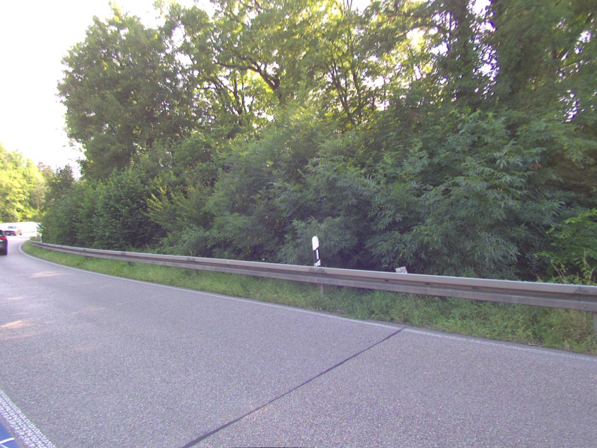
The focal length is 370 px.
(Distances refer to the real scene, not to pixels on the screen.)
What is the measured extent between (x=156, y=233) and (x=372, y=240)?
11963mm

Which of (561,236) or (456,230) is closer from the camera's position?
(456,230)

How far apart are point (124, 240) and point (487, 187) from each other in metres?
15.0

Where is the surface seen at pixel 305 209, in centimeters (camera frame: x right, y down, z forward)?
(17, -36, 949)

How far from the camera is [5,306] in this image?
21.8 ft

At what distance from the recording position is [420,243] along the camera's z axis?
671cm

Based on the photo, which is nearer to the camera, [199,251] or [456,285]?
[456,285]

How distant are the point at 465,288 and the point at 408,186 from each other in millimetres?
2321

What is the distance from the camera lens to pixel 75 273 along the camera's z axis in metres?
12.4

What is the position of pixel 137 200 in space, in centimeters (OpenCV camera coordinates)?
(-757, -106, 1693)

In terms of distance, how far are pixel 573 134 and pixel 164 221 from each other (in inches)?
520

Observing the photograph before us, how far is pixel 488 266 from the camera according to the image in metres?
7.42

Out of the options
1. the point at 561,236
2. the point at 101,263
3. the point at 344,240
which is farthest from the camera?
the point at 101,263

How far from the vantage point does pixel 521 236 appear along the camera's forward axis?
28.0ft

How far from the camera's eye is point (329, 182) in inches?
326

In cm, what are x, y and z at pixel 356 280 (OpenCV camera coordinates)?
(100, 95, 659)

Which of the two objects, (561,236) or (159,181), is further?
(159,181)

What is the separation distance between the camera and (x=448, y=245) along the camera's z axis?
657cm

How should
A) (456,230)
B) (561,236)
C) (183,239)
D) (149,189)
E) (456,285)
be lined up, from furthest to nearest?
1. (149,189)
2. (183,239)
3. (561,236)
4. (456,230)
5. (456,285)

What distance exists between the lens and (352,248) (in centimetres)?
756

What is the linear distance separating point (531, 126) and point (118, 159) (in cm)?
2714

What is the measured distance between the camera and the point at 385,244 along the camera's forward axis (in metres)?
7.02

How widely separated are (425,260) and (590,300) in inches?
98.7
